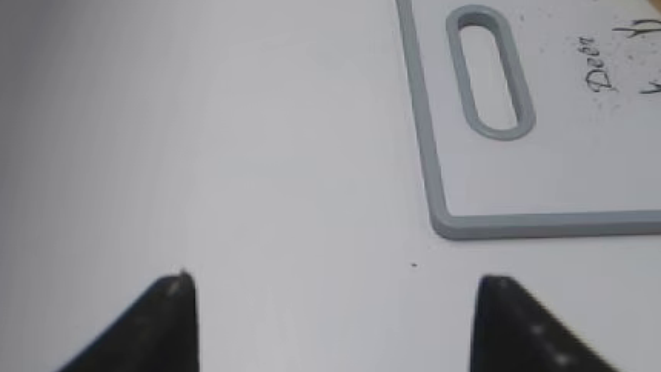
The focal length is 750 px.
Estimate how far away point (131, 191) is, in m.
0.413
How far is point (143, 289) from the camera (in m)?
0.375
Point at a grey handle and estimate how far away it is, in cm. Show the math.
Pixel: (465, 16)
Endpoints: (457, 81), (520, 65)
Size in the image = sqrt((520 - 457)^2 + (81 - 65)^2) = 65 px
True size ≈ 4.0 cm
Distance = focal length * true size / size in the image = 750 * 4.0 / 65 = 46.2 cm
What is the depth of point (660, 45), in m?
0.470
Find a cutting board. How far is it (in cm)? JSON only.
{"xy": [581, 108], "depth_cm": 43.9}
